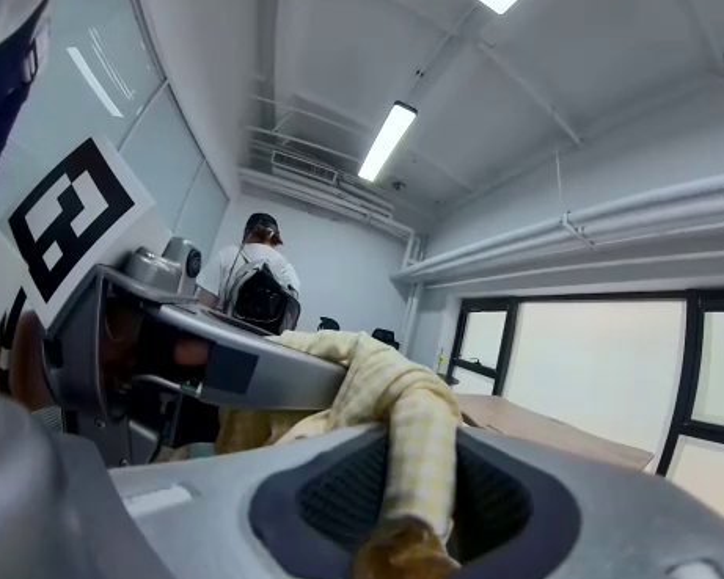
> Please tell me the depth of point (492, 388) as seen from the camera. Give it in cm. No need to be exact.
235 cm
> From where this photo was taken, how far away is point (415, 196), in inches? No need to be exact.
153 in
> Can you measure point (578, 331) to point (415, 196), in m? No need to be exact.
3.21 m
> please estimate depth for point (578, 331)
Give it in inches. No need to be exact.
61 in
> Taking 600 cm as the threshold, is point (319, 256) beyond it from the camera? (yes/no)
No
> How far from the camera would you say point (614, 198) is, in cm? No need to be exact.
114 cm
